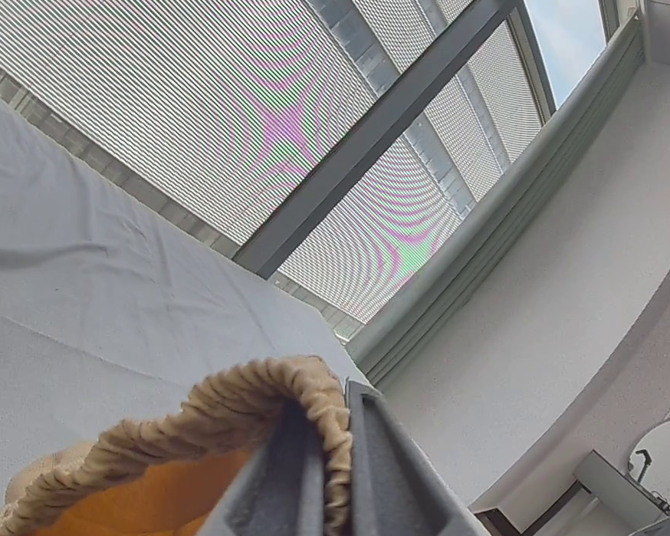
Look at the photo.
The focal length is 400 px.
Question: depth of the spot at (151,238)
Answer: approx. 0.93 m

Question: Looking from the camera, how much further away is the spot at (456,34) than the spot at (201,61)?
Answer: approx. 0.36 m

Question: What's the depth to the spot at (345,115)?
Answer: approx. 1.44 m

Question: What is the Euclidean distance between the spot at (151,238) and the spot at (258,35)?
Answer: approx. 0.71 m

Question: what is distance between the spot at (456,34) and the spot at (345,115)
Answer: approx. 0.59 m

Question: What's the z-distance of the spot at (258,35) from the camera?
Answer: approx. 1.09 m

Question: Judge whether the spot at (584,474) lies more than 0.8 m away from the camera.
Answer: yes

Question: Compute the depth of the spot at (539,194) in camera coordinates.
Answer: approx. 2.03 m

